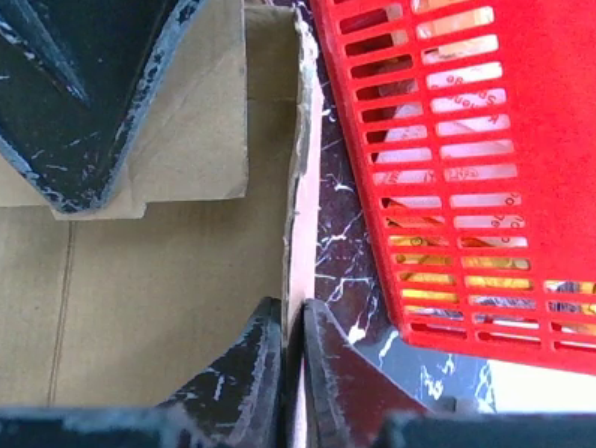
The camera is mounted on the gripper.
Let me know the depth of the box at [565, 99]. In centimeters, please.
31.2 cm
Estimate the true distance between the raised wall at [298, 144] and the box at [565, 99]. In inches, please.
8.8 in
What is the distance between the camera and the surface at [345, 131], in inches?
15.5 in
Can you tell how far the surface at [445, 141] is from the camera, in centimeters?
35.5 cm
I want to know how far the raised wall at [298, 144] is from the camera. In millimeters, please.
144 mm
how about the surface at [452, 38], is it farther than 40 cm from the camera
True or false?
false
